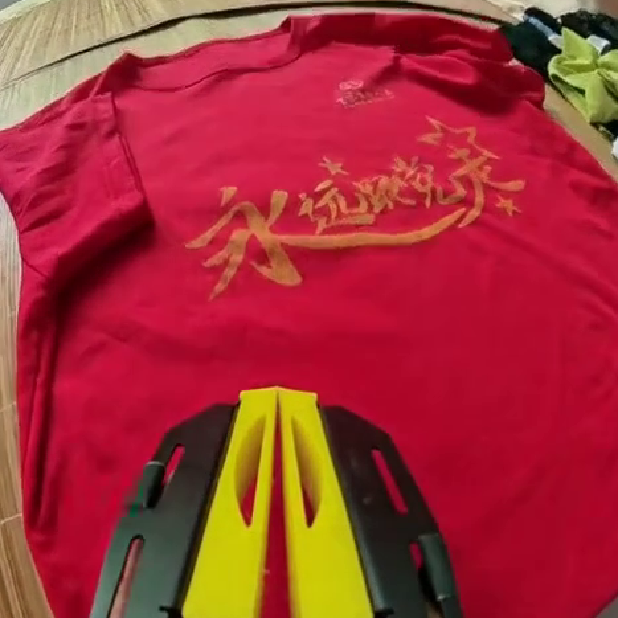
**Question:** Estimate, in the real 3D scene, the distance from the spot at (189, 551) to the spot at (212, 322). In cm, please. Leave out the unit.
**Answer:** 21.7

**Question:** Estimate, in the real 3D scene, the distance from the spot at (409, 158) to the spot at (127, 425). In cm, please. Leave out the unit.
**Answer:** 36.3

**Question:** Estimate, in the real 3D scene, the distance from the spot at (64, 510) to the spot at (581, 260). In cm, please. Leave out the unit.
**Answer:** 50.5

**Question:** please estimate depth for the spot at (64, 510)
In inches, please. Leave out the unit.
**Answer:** 7.3

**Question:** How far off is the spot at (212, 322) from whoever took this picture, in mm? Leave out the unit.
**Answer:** 269

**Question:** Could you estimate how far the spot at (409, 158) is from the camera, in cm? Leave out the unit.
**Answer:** 38.1

